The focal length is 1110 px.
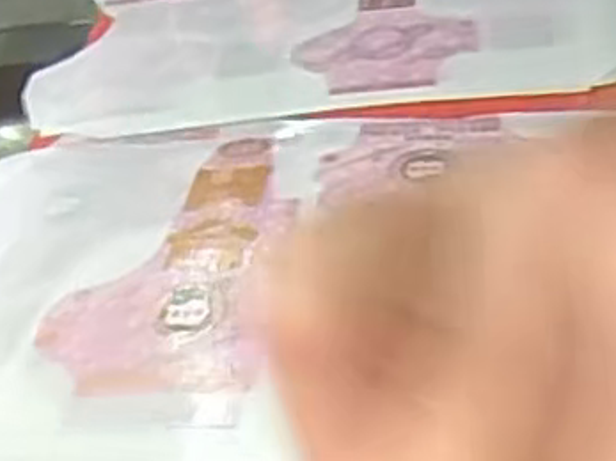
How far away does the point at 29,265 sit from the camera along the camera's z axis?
0.442 m

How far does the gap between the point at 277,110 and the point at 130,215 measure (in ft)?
0.285

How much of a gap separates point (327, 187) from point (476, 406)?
0.318 metres

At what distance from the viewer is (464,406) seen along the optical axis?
0.132 meters

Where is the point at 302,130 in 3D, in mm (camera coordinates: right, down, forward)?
(-2, -44, 483)

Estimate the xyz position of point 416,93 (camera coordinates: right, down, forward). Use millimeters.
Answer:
(49, -62, 491)

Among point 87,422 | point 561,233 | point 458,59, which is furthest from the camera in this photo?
point 458,59

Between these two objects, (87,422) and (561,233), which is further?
(87,422)

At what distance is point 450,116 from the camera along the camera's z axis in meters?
0.474

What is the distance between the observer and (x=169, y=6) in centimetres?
58.7

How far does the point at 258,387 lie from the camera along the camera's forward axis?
1.210ft

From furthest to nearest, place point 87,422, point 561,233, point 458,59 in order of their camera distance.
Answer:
point 458,59 > point 87,422 > point 561,233

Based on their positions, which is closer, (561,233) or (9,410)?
(561,233)

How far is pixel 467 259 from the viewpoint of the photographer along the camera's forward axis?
0.146 m

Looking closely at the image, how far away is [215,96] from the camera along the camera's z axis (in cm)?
51.5

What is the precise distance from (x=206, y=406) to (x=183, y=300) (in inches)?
2.01

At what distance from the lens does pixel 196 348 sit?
38.6cm

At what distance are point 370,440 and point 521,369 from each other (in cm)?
2.0

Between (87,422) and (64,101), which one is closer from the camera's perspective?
(87,422)

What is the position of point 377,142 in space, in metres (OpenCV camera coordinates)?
(0.030, -0.037, 0.466)

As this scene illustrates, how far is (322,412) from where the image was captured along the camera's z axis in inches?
5.32

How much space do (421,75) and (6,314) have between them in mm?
208

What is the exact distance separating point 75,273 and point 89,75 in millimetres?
142
